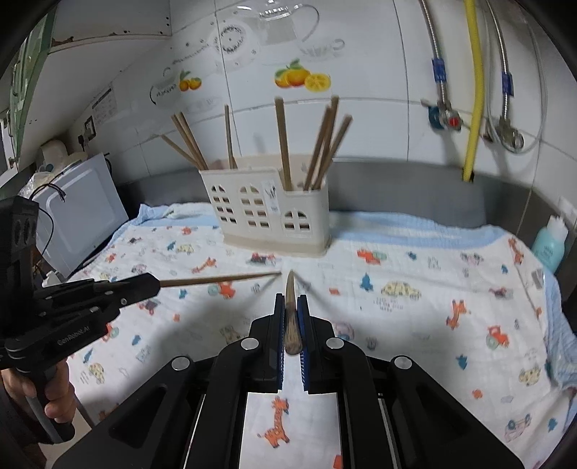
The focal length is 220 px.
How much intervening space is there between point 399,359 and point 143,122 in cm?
68.0

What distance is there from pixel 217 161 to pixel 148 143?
0.317m

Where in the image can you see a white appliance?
(79, 212)

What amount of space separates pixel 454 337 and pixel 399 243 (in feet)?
0.604

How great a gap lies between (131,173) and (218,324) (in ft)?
2.037

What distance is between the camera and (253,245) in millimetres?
370

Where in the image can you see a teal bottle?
(550,245)

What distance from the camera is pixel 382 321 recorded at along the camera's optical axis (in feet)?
0.754

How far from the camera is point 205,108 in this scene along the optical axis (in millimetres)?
385

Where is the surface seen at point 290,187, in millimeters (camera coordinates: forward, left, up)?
(277, -3, 75)

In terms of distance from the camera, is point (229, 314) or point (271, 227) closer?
point (229, 314)

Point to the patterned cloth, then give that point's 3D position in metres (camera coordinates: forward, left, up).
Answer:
(433, 307), at (0.226, -0.181, -0.077)

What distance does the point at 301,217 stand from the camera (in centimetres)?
30.5

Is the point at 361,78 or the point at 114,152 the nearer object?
the point at 361,78

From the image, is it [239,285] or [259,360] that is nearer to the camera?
[259,360]

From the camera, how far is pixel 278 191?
0.937 feet

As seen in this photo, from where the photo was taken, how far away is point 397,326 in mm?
219

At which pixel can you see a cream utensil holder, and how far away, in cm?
[271,212], 31.4 cm

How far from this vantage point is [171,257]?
391 millimetres

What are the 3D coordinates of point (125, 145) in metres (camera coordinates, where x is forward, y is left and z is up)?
(0.502, 0.504, 0.309)

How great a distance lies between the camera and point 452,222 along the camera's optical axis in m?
0.347
